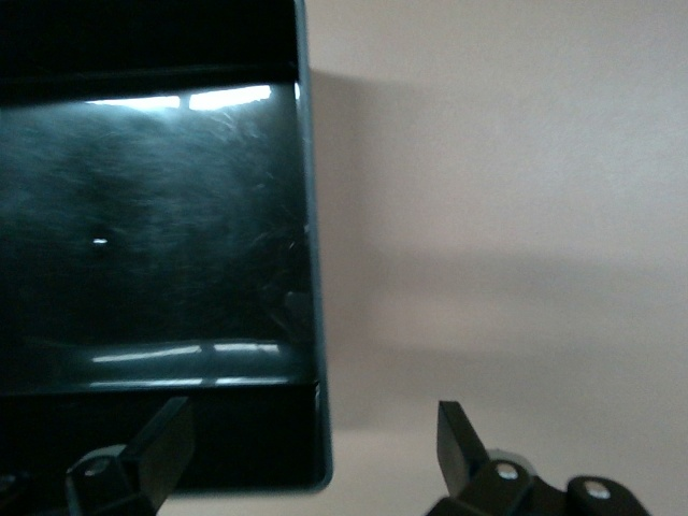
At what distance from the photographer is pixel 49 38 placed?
0.224 metres

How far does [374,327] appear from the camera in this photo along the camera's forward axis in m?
0.299

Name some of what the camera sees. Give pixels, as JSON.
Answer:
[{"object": "box wall", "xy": [313, 264]}]

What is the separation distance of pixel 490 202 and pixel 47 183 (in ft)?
0.986

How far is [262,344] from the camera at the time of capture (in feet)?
0.989

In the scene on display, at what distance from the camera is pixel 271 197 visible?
11.06 inches

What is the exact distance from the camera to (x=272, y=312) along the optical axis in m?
0.297

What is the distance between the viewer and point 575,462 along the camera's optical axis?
32.1 centimetres

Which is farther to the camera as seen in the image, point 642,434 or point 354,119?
point 642,434

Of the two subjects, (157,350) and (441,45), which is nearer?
(441,45)

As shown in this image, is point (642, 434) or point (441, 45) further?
point (642, 434)

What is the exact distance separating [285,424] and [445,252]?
0.516 feet

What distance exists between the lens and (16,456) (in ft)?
0.848

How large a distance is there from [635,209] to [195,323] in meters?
0.318

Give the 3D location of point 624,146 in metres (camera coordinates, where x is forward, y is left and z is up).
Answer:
(0.274, -0.184, 0.075)

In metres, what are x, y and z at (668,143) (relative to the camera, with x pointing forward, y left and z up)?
(0.273, -0.213, 0.077)

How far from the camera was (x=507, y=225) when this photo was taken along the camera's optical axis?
0.285 m

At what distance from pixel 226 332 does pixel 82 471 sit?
0.198 meters
